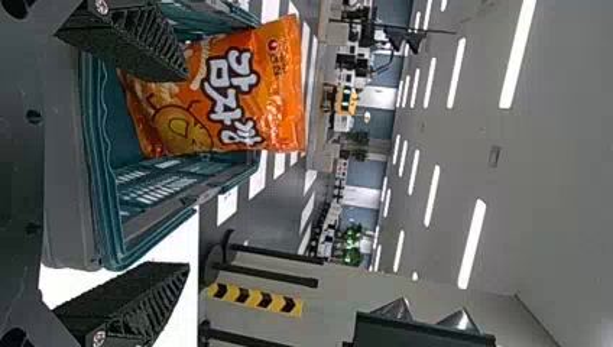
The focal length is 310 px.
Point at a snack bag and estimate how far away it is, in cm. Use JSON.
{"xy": [233, 110], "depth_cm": 38.0}
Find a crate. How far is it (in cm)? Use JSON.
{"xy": [103, 220], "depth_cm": 18.7}
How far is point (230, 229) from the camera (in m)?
2.88
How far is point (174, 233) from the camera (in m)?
0.56
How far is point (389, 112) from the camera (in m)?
12.08
